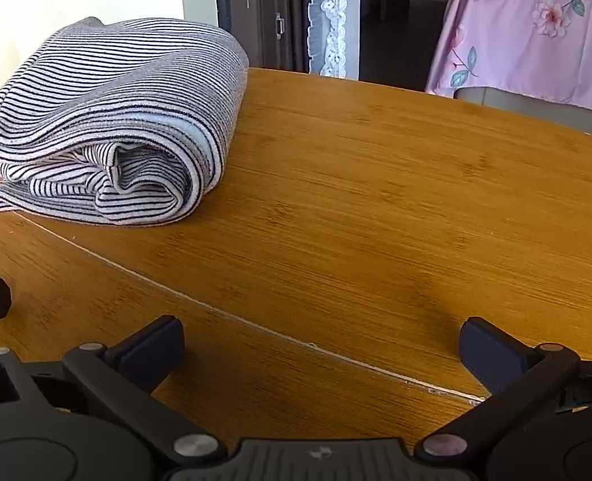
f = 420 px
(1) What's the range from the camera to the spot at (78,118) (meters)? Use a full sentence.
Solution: The camera is separated from the spot at (78,118) by 0.193 metres.
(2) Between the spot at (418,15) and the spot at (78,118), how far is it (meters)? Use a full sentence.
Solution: The direct distance between the spot at (78,118) and the spot at (418,15) works out to 3.172 metres.
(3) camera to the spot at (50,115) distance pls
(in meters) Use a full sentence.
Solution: From where the picture was taken, the spot at (50,115) is about 0.207 metres away.
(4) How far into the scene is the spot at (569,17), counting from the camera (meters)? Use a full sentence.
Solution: The spot at (569,17) lies at roughly 0.801 metres from the camera.
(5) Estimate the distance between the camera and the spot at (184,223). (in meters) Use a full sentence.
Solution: The distance between the lens and the spot at (184,223) is 0.218 metres.
